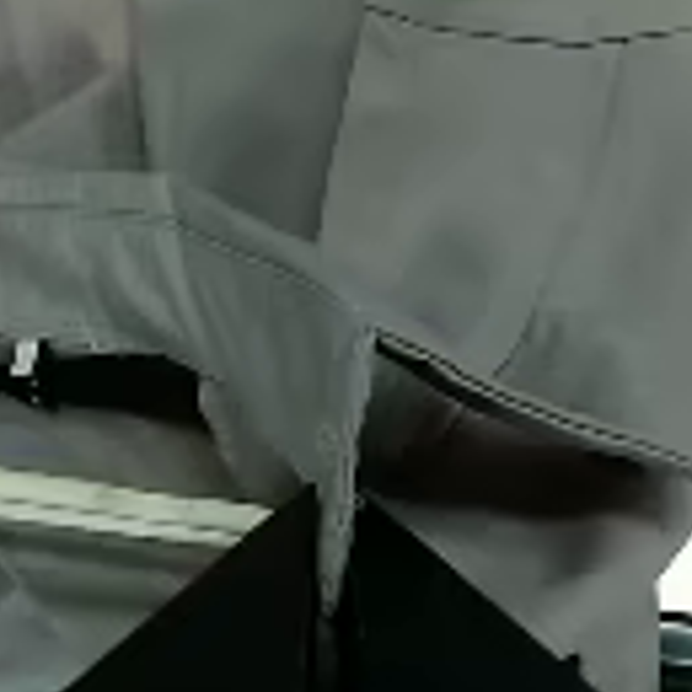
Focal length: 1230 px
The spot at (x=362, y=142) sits 15.1 in from the camera.
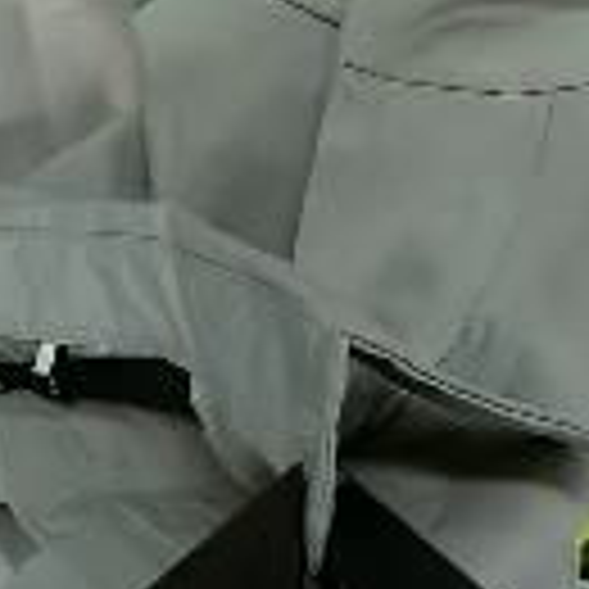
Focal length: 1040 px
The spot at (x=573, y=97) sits 14.9 in from the camera.
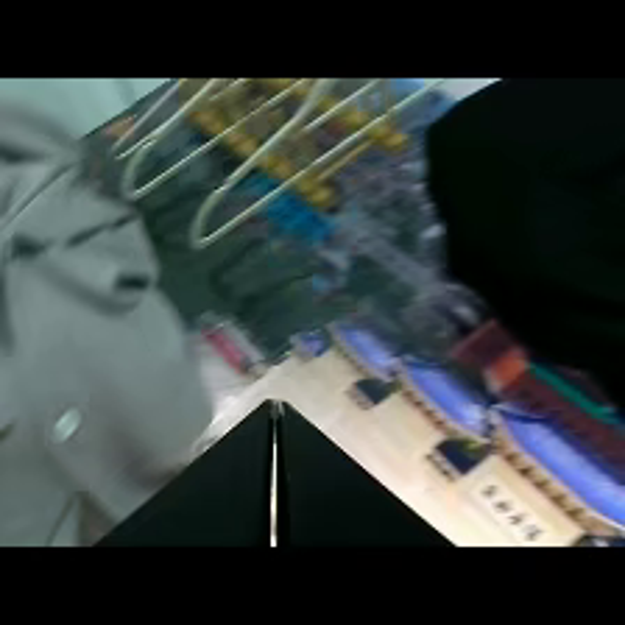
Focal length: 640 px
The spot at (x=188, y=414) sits 22.0 in from the camera.
